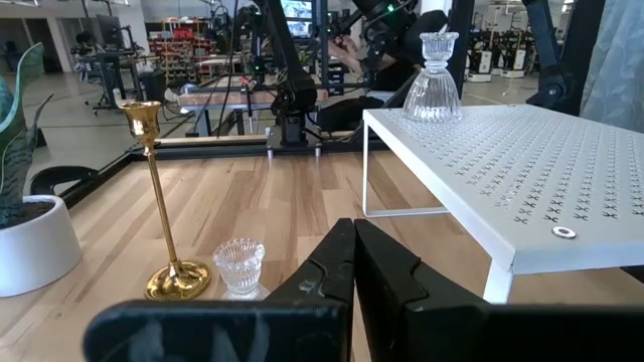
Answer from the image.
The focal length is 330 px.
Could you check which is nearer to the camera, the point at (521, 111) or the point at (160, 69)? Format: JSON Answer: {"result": "point at (521, 111)"}
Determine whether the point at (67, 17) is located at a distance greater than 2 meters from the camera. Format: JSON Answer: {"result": true}
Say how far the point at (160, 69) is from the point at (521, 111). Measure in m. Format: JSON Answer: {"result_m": 4.02}
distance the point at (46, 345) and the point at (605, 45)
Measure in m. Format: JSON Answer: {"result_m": 2.74}
